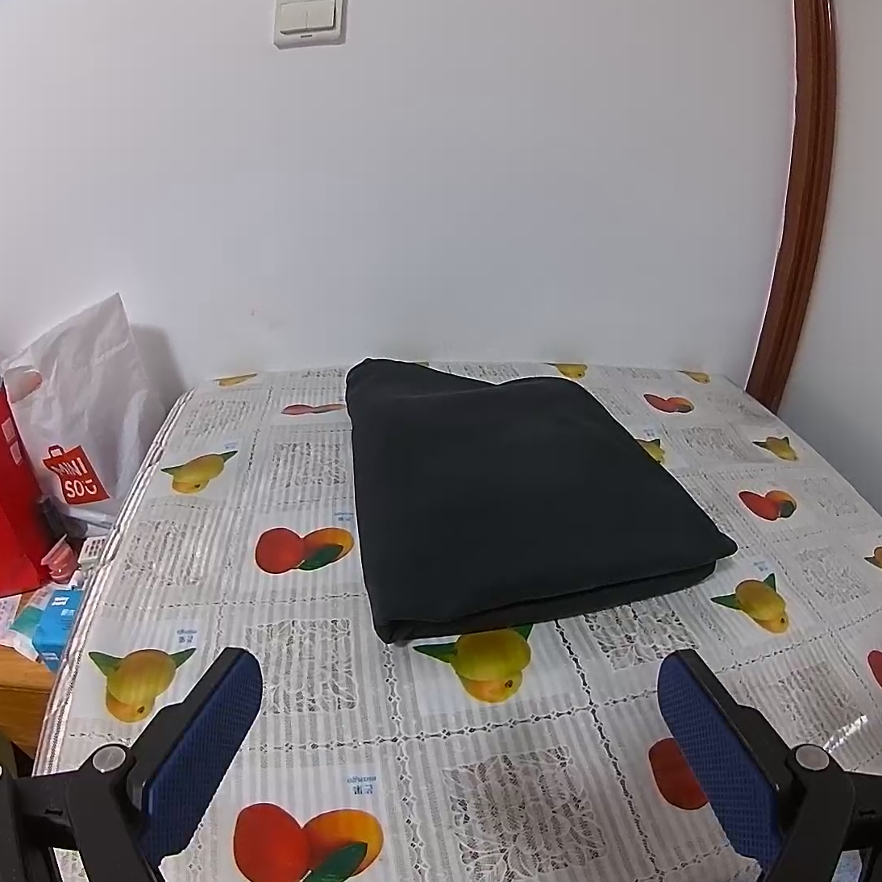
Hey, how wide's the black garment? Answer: around 25.7 centimetres
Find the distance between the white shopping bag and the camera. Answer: around 48.8 centimetres
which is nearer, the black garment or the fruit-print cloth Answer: the fruit-print cloth
